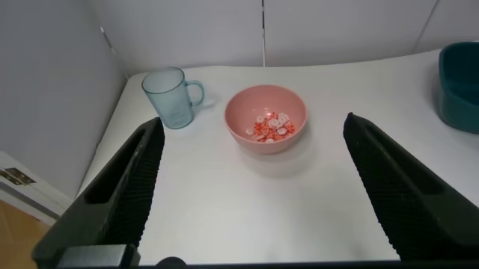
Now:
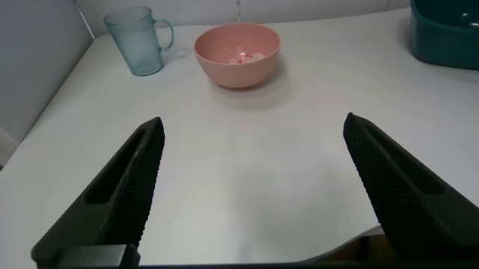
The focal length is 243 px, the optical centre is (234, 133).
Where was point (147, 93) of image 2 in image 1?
[180, 150]
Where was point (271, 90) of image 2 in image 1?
[295, 155]
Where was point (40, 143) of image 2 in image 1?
hidden
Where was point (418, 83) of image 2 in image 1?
[441, 154]
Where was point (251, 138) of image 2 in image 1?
[276, 212]
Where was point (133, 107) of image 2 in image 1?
[168, 166]
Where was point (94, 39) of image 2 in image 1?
[128, 79]
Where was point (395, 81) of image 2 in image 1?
[418, 151]
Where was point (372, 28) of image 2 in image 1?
[398, 78]
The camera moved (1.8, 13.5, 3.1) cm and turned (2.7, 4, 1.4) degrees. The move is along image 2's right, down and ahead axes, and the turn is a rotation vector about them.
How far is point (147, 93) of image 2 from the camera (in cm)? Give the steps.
Match in image 1: (180, 150)
Lens distortion: small
Corrected for the turn = (180, 150) rotated by (-2.7, -4, -1.4) degrees = (162, 164)
Shift in y = 164 - 93 = 71 px
Pixels from centre = 164 - 133 = 31 px
Depth = (focal length × move down - pixels from centre × move ahead) / shift = (243 × 13.5 - 31 × 3.1) / 71 = (3280.5 - 96.1) / 71 = 3184.4 / 71 = 44.9 cm
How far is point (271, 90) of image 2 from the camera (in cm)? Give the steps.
Match in image 1: (295, 155)
Lens distortion: small
Corrected for the turn = (295, 155) rotated by (-2.7, -4, -1.4) degrees = (278, 165)
Shift in y = 165 - 90 = 75 px
Pixels from centre = 165 - 133 = 32 px
Depth = (focal length × move down - pixels from centre × move ahead) / shift = (243 × 13.5 - 32 × 3.1) / 75 = (3280.5 - 99.2) / 75 = 3181.3 / 75 = 42.4 cm
